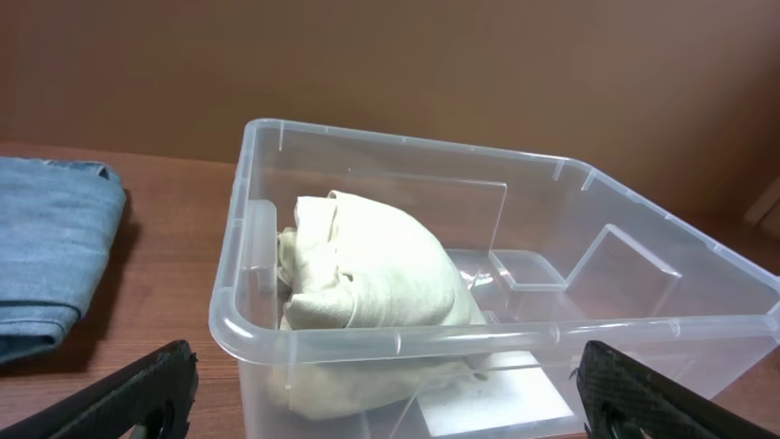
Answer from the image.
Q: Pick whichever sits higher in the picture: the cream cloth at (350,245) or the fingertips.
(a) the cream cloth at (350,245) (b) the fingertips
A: a
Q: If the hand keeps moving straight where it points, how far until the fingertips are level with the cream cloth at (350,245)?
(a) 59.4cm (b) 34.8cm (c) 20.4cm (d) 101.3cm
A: c
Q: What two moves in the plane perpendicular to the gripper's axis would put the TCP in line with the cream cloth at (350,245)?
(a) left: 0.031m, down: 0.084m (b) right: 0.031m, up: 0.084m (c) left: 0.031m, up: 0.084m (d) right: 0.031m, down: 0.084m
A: a
